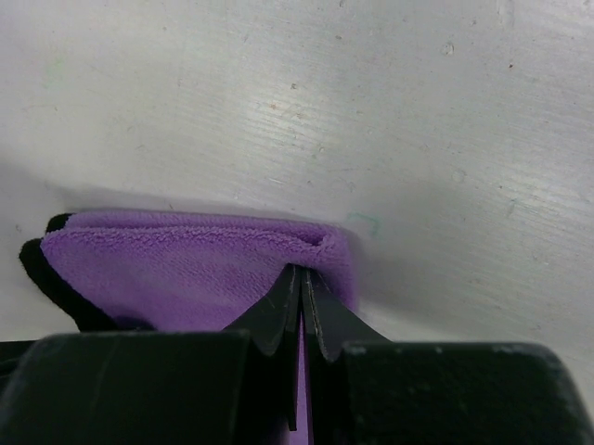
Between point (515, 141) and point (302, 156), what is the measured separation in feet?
0.223

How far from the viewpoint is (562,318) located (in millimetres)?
130

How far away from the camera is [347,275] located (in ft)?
0.466

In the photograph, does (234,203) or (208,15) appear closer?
(208,15)

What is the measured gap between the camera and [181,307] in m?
0.174

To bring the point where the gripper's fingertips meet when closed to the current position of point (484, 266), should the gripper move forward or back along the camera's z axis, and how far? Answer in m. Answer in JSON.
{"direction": "back", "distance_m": 0.020}

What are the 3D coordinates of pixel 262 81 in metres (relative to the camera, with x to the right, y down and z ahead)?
(-0.014, -0.050, 0.123)

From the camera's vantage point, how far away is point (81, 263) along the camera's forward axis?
0.542 ft

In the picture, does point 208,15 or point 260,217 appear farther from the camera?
point 260,217

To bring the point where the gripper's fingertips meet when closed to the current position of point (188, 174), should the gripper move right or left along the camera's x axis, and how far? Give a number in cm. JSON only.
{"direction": "left", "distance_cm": 4.6}

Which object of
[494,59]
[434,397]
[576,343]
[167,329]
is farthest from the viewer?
[167,329]

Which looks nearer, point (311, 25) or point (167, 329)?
point (311, 25)

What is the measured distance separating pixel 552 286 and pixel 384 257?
5.8 centimetres

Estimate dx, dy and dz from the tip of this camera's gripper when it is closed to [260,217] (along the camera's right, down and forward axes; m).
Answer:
(-0.017, -0.022, 0.000)

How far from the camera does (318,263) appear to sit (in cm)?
13.8

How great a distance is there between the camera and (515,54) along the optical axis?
0.098 m

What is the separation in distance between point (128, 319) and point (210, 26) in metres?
0.144

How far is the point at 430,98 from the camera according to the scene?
110mm

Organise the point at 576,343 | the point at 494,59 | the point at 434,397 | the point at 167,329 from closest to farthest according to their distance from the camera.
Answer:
the point at 434,397 < the point at 494,59 < the point at 576,343 < the point at 167,329

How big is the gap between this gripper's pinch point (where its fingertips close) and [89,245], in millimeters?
94

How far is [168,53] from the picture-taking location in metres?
0.128

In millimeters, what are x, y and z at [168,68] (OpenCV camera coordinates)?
(-49, -58, 131)

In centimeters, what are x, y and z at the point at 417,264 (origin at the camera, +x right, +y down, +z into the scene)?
(4.3, 1.4, 13.8)

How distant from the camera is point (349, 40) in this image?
10.9cm

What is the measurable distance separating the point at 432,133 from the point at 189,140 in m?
0.090

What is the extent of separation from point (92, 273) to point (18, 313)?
0.137 m

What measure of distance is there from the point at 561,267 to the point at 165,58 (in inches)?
6.11
